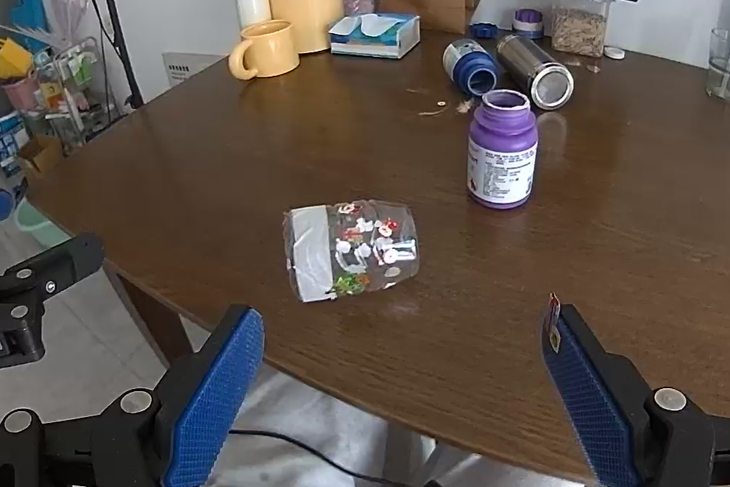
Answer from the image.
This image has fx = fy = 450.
> To move the yellow mug onto the spot of the purple bottle near (502, 141) by the shortest path, which way does it go in the image, left or right?
right
> Which side of the yellow mug, left or right in the camera view, faces away from the purple bottle near (502, 141)?
left
> In a depth visualization where nearer surfaces are drawn brighter, which would appear brighter, the purple bottle near (502, 141) or the yellow mug?
the purple bottle
> Would the yellow mug need a longer hook than the purple bottle near (502, 141) to pull it in to the camera?
yes
